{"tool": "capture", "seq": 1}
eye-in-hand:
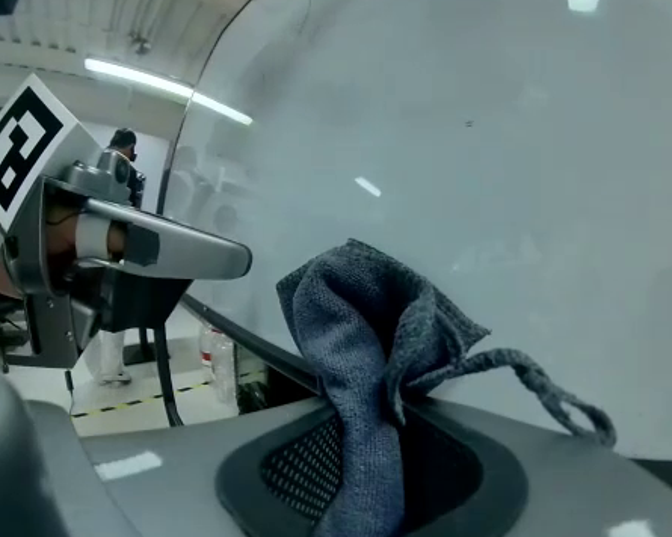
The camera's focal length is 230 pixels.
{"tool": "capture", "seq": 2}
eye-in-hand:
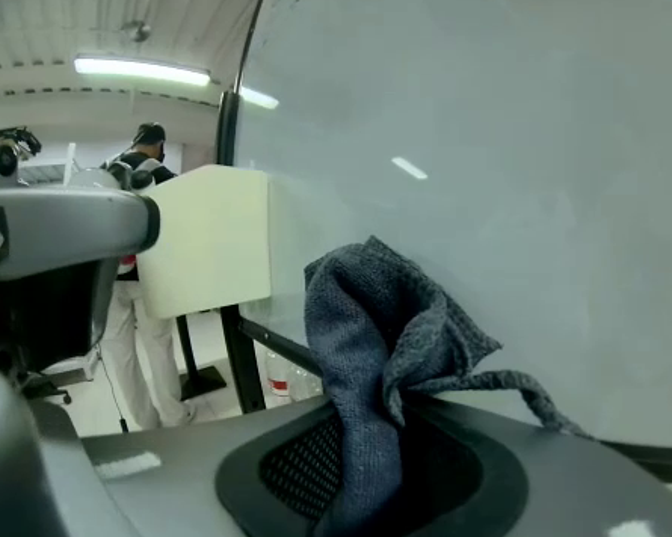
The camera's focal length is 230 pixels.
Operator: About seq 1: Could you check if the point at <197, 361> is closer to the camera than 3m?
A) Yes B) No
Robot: A) Yes
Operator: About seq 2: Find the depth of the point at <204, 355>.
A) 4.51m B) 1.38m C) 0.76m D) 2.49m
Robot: B) 1.38m
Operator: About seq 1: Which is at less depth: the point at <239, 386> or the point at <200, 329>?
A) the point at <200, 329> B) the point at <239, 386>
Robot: B) the point at <239, 386>
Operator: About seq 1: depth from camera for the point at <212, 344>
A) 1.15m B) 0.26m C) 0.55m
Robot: A) 1.15m
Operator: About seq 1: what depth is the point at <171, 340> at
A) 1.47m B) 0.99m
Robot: A) 1.47m
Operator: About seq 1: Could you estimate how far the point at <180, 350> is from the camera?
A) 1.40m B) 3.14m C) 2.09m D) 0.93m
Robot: A) 1.40m
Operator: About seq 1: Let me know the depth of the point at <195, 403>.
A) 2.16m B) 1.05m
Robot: B) 1.05m
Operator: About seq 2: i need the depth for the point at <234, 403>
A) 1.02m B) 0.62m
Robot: A) 1.02m
